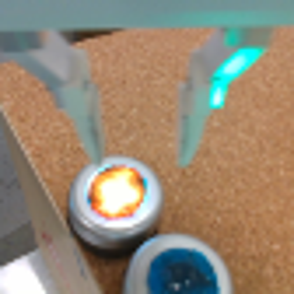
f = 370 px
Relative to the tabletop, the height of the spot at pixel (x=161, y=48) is 0 millimetres.
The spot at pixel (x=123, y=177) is 47 millimetres above the tabletop.
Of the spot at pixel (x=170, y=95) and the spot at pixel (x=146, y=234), the spot at pixel (x=170, y=95) is lower.
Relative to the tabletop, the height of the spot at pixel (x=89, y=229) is 33 millimetres.
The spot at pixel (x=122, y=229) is 36 millimetres above the tabletop.
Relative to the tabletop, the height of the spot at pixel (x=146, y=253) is 39 millimetres.
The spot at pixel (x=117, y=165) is 42 millimetres above the tabletop.
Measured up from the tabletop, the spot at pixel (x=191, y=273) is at 44 millimetres.
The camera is 262 millimetres above the tabletop.
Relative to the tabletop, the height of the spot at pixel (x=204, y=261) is 42 millimetres.
